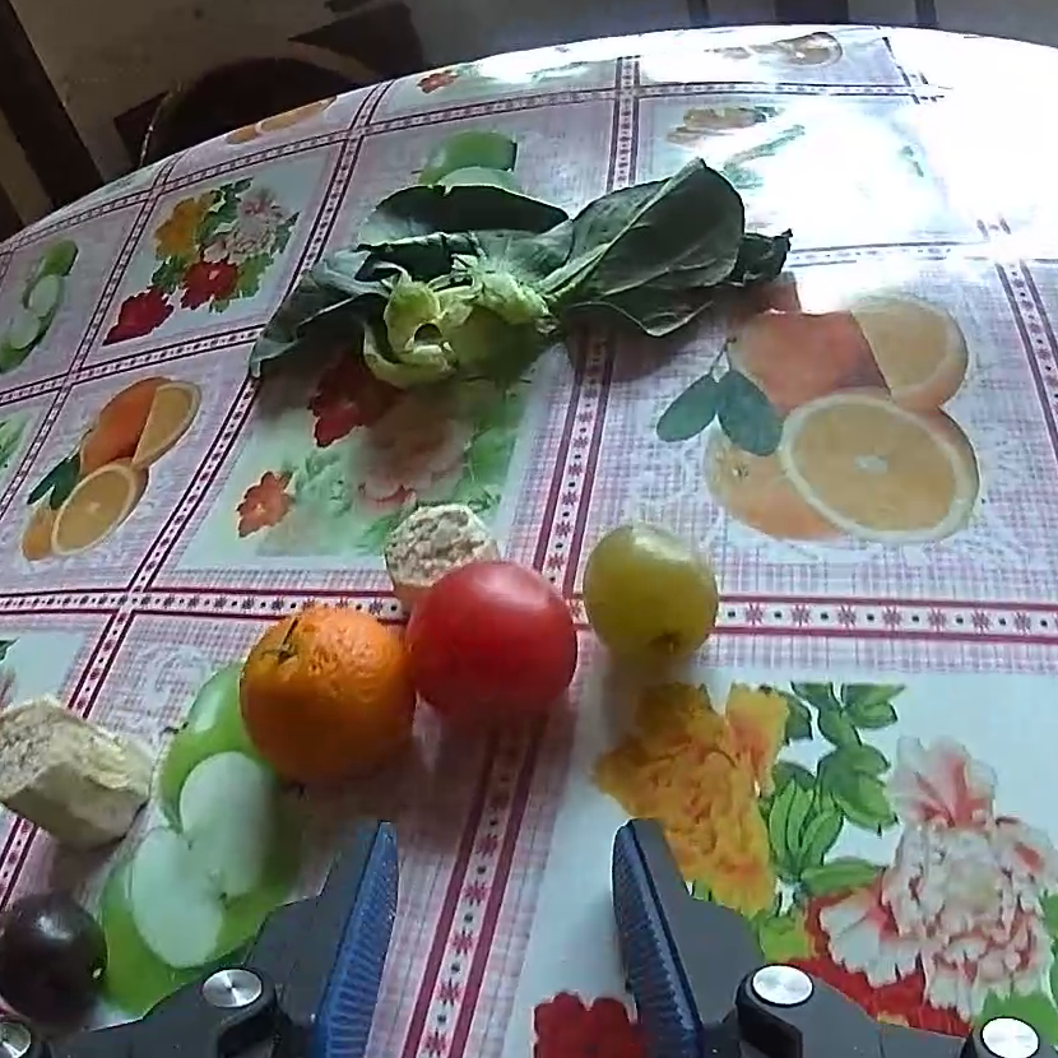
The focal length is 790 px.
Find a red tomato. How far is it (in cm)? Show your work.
Pixel: (490, 636)
Opposite edges: (407, 652), (576, 630)
Span in pixels = √((576 − 407)² + (652 − 630)²) = 170 px
Real span ≈ 3.1 cm
Distance = focal length × real span / span in pixels = 790 × 3.1 / 170 = 14.4 cm
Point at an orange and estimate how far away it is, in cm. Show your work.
Pixel: (326, 700)
Opposite edges: (306, 606), (344, 777)
Span in pixels = √((344 − 306)² + (777 − 606)²) = 175 px
Real span ≈ 3.3 cm
Distance = focal length × real span / span in pixels = 790 × 3.3 / 175 = 14.9 cm
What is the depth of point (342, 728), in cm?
14.0
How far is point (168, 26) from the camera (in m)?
1.191
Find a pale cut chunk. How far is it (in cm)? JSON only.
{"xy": [57, 769], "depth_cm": 14.1}
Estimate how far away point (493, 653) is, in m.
0.137
